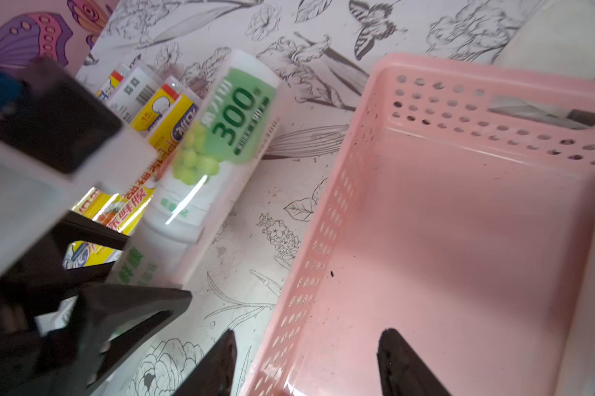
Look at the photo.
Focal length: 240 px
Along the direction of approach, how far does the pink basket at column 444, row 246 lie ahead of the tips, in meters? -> About 0.124m
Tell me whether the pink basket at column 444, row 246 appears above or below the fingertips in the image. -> Above
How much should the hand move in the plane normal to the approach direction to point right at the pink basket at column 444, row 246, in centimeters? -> Right by 12.5cm and down by 4.3cm
